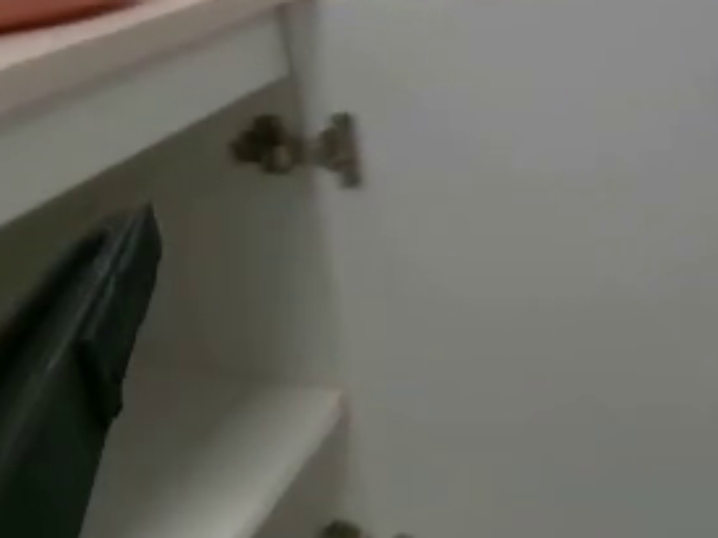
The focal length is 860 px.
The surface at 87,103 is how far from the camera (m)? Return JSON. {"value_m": 0.459}
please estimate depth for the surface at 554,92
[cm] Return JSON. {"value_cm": 60.9}
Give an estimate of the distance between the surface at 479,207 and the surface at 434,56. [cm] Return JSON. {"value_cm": 12.1}
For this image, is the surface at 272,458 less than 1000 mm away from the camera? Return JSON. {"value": true}
